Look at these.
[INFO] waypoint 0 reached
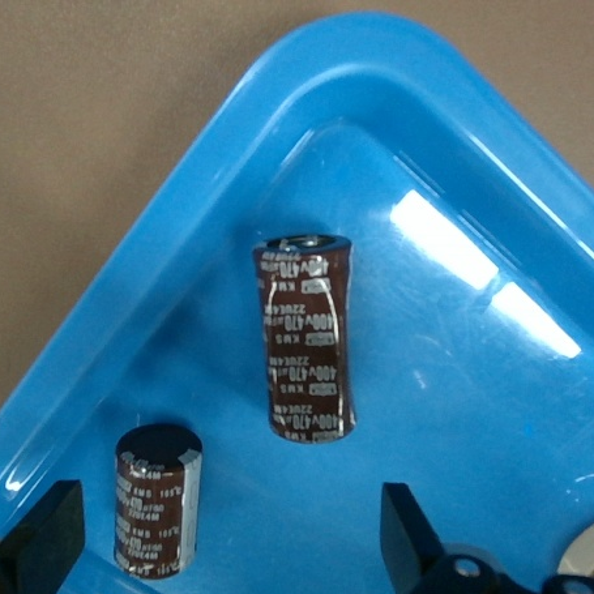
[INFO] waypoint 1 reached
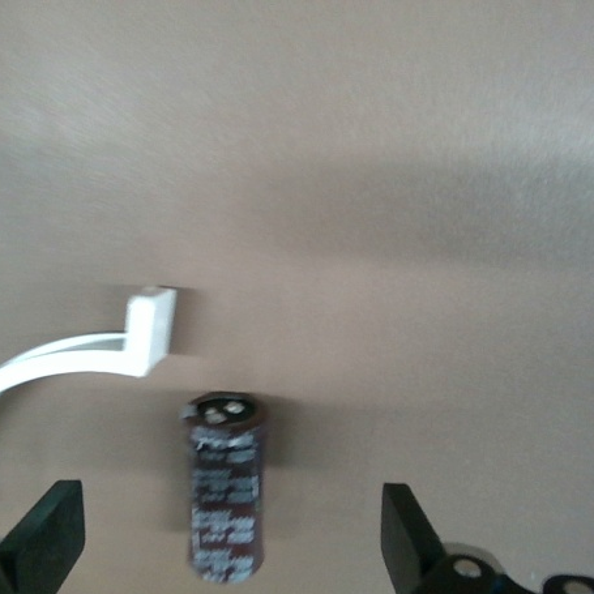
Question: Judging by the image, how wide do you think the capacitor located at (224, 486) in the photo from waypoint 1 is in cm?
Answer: 2.4 centimetres

